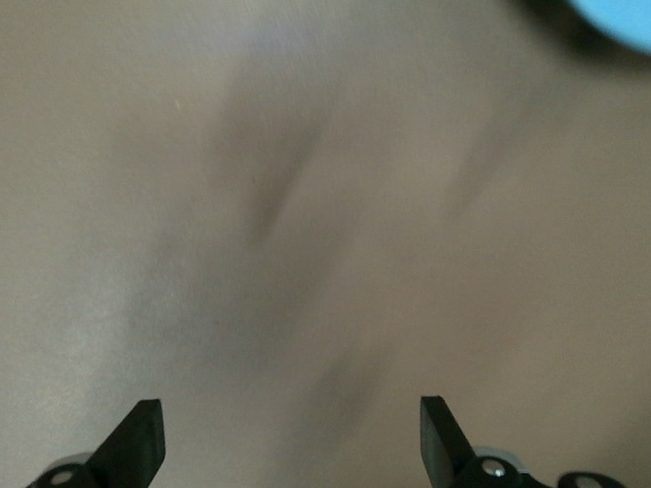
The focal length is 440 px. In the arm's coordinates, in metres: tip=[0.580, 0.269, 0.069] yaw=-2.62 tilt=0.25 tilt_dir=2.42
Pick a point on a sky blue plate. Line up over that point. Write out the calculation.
Sky blue plate: pixel (623, 1)
Where the gripper would land: (288, 309)
Error right in the image ≈ 0.147 m
Error up in the image ≈ 0.145 m
Image right, in the arm's axes = (cos(yaw), sin(yaw)) = (cos(-2.62), sin(-2.62)) = (-0.867, -0.498)
Image up, in the arm's axes = (-sin(yaw), cos(yaw)) = (0.498, -0.867)
Move = error right × image right + error up × image up = 0.147 × (-0.867, -0.498) + 0.145 × (0.498, -0.867) = (-0.055, -0.199) m
Goal = tip + move = (0.580, 0.269) + (-0.055, -0.199) = (0.525, 0.070) m
Distance to move = √((-0.055)² + (-0.199)²) = 0.206 m
Lined up to begin with (within 0.02 m)? 0.206 ≥ 0.02, so no
